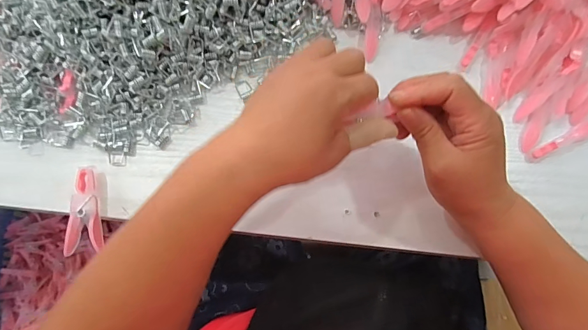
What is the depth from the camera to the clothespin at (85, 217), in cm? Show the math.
Edges: (83, 167), (71, 255)
True size across the line of sight ≈ 8.0 cm
Apparent size = √((83 - 71)² + (255 - 167)²) = 89 px
Focal length ≈ 370 px
Depth = focal length × true size / apparent size = 370 × 8.0 / 89 = 33.3 cm
